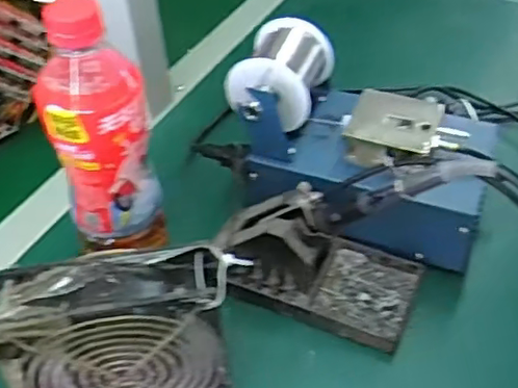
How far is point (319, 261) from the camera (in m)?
0.434
